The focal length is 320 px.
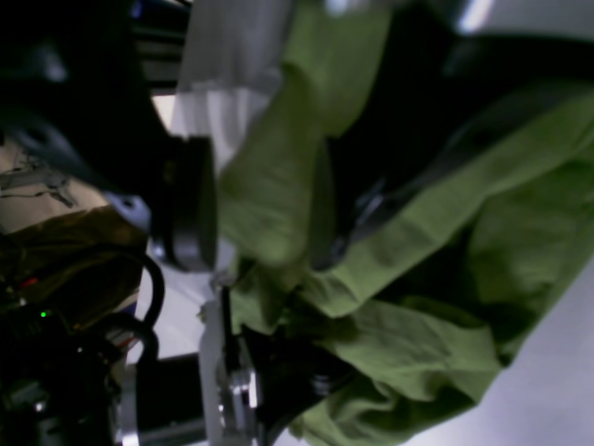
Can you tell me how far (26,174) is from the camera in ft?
5.824

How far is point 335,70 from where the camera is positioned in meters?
0.204

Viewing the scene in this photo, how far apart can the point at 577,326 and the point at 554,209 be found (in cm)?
7.0

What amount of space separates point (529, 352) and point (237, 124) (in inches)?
9.47

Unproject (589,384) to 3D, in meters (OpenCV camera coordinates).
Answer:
(0.158, 0.088, 0.195)

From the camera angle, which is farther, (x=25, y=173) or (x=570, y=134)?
(x=25, y=173)

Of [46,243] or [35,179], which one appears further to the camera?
[35,179]

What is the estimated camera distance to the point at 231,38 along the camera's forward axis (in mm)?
233

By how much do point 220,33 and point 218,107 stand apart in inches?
1.98

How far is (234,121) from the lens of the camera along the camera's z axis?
25.4 centimetres

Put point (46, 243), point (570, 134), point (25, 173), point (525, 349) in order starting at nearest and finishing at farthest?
1. point (570, 134)
2. point (525, 349)
3. point (46, 243)
4. point (25, 173)

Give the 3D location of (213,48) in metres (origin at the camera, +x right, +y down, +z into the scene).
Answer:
(-0.065, -0.135, 0.243)

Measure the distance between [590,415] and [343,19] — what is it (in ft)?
0.870

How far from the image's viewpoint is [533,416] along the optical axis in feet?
0.709

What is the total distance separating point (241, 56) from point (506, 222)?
0.197 meters

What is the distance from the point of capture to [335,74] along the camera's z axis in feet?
0.672

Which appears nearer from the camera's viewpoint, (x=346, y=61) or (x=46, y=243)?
(x=346, y=61)

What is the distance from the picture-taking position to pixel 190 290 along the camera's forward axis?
35.8cm

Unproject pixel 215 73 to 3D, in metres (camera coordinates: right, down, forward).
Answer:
(-0.065, -0.119, 0.250)

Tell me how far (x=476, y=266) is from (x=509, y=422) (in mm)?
115

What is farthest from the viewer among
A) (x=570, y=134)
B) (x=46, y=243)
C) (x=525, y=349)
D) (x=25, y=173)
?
(x=25, y=173)

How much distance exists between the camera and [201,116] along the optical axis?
0.884 feet

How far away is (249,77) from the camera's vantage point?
235 mm
